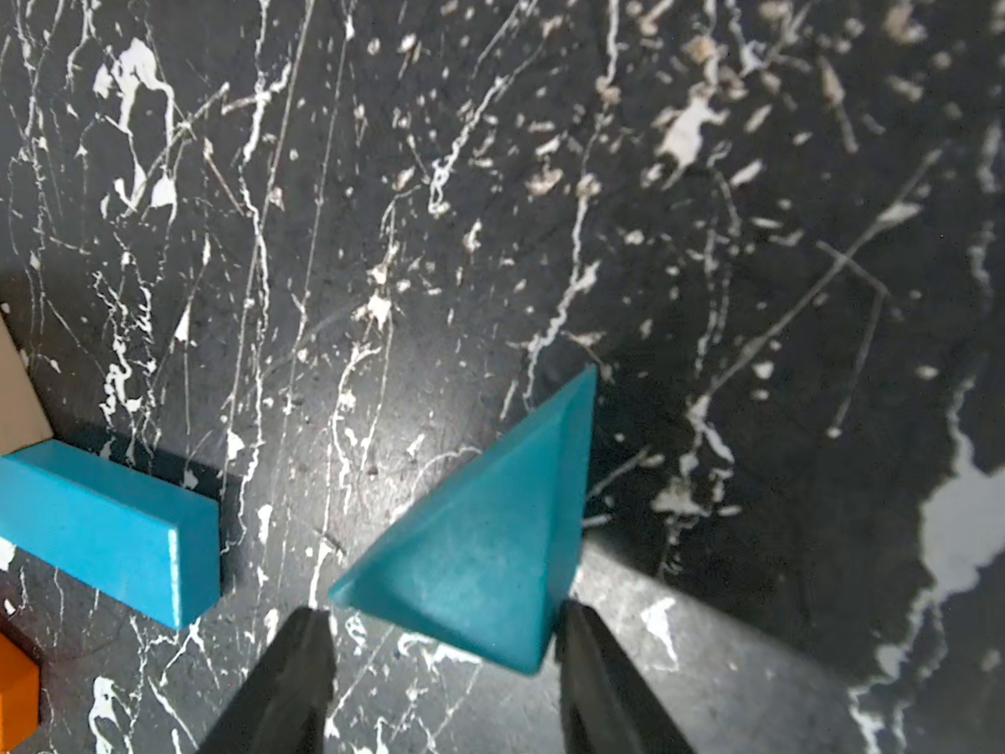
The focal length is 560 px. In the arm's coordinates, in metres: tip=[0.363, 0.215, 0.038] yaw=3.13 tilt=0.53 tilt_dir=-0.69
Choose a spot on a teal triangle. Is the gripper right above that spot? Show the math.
Teal triangle: at (481, 546)
Going straight down, the gripper lands at: (503, 550)
Offset right in the picture ≈ 0.008 m, ignoring height (the point only appears left of the landing spot because of the viewpoint)
Offset up in the picture ≈ 0.020 m
Picture right, in the arm's axes = (cos(yaw), sin(yaw)) = (cos(3.13), sin(3.13)) = (-1.000, 0.012)
Picture up, in the arm's axes = (-sin(yaw), cos(yaw)) = (-0.012, -1.000)
Move = offset right × picture right + offset up × picture up = 0.008 × (-1.000, 0.012) + 0.020 × (-0.012, -1.000) = (-0.008, -0.020) m
Target = tip + move = (0.363, 0.215) + (-0.008, -0.020) = (0.355, 0.195) m
Length of the move = √((-0.008)² + (-0.020)²) = 0.022 m
Lined up (within 0.02 m)? 0.022 ≥ 0.02, so no
